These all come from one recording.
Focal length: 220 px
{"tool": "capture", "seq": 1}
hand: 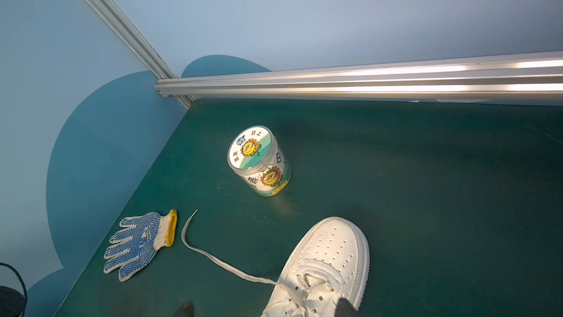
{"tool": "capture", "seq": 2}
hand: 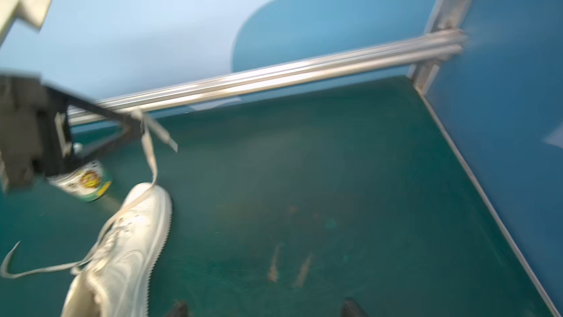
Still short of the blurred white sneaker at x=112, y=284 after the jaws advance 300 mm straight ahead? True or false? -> false
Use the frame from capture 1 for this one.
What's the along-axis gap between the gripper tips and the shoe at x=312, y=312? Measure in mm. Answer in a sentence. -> The approach-axis offset between the TCP and the shoe at x=312, y=312 is 79 mm.
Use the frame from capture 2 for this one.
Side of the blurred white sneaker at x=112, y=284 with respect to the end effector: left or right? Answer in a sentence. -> The blurred white sneaker at x=112, y=284 is positioned to the gripper's left.
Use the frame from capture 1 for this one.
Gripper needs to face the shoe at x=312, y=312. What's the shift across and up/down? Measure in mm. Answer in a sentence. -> The alignment correction needed for the shoe at x=312, y=312 in the gripper's frame is 52 mm to the right and 115 mm down.
